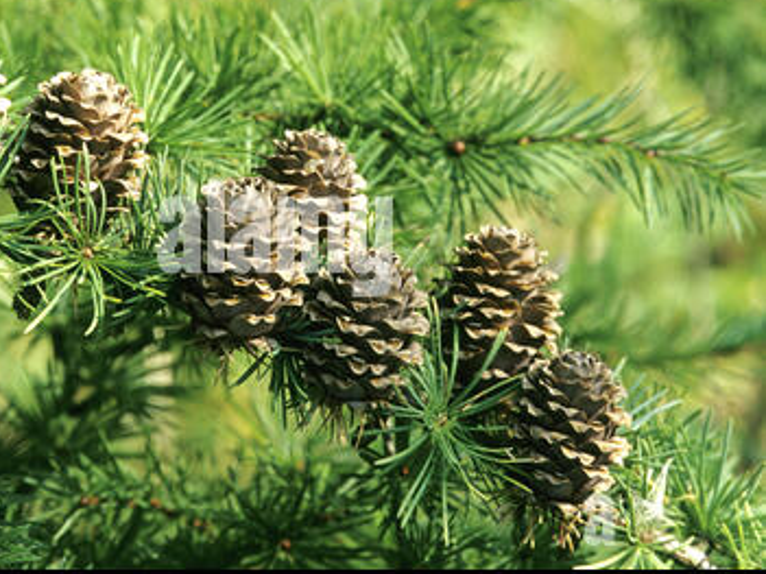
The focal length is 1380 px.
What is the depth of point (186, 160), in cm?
30.0
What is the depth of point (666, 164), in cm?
34.6
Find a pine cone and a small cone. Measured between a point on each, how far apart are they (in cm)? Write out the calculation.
Pine cone: at (238, 269), depth ≈ 26.0 cm
Small cone: at (568, 431), depth ≈ 26.6 cm
Offset in the image plane ≈ 7.0 cm
Depth offset = 26.6 - 26.0 = 0.6 cm
Total distance = √(offset in the image plane² + depth offset²) = √(7.0² + 0.6²) = 7.0 cm
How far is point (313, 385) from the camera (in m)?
0.276
